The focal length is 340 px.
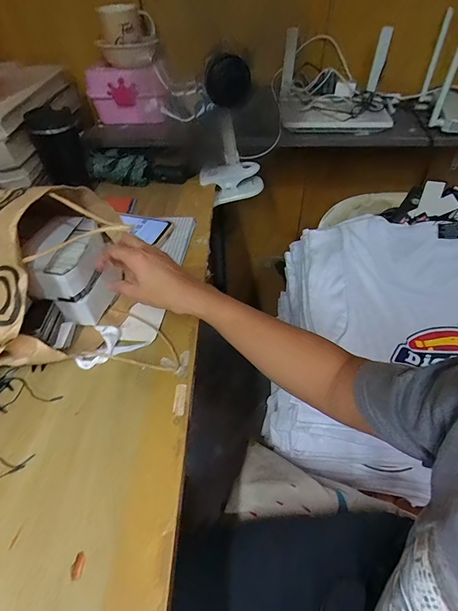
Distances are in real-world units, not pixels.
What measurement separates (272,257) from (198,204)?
0.569m

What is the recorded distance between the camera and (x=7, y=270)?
34.6cm

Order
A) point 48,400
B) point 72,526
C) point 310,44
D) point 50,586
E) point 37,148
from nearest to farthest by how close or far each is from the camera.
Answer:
point 50,586, point 72,526, point 48,400, point 37,148, point 310,44

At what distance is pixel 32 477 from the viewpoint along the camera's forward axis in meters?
0.330

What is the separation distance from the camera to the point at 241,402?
0.907 meters

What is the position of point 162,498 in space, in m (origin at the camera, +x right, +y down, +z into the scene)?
(-0.060, 0.176, 0.312)

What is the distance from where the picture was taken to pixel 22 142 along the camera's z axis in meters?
0.607

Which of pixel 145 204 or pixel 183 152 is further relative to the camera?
pixel 183 152

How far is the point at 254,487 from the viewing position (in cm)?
57.7

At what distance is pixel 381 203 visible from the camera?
2.685ft

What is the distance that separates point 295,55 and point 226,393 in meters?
0.803

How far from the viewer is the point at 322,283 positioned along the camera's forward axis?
0.692 metres

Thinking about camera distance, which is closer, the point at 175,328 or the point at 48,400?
the point at 48,400

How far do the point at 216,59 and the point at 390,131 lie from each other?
39.0 centimetres

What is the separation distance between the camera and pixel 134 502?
311 millimetres

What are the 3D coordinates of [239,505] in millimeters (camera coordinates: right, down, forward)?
(17, 325, 555)

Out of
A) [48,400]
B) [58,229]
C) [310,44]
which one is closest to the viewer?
[48,400]

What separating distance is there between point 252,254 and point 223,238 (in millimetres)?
127

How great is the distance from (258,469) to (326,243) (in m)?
0.473

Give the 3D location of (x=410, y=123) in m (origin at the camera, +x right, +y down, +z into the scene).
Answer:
(0.397, -0.398, 0.746)

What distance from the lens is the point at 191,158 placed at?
32.02 inches

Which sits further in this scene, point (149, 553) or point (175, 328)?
point (175, 328)

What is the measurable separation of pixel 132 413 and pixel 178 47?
2.974 ft
